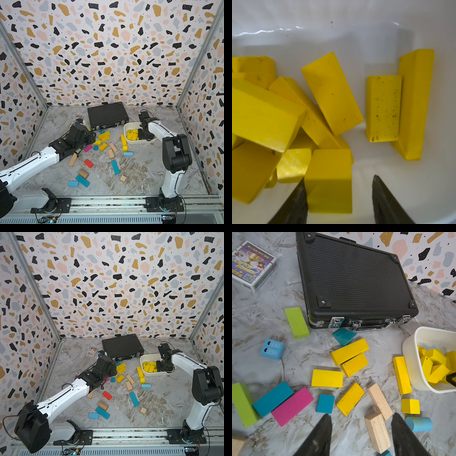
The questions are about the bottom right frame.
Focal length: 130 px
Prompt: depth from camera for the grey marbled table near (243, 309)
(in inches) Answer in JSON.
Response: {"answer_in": 9.4}

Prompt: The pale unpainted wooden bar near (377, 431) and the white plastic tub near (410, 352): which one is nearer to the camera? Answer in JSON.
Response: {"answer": "pale unpainted wooden bar"}

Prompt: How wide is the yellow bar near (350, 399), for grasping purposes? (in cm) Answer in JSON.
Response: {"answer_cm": 3.1}

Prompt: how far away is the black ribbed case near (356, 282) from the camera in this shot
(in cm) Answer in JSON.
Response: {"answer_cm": 29.4}

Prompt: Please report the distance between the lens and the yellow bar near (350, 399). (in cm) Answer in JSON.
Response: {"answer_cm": 25.6}

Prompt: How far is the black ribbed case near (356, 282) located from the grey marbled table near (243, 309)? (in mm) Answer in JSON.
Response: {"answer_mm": 232}

